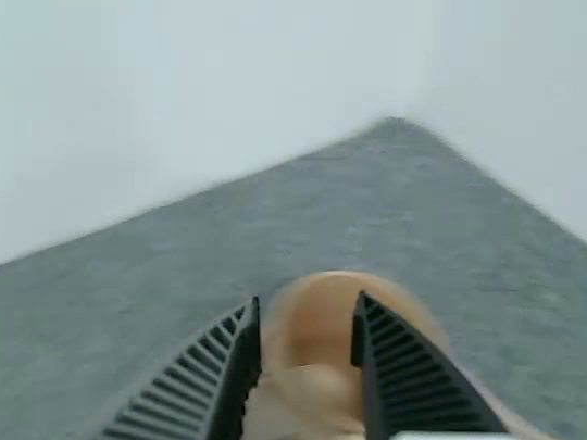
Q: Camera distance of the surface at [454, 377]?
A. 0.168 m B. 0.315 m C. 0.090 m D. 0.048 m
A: C. 0.090 m
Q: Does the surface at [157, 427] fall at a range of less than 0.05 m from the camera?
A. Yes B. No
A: B. No
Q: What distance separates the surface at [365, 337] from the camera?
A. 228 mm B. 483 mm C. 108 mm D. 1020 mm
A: C. 108 mm
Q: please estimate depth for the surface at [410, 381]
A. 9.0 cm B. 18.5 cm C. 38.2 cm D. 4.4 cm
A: A. 9.0 cm
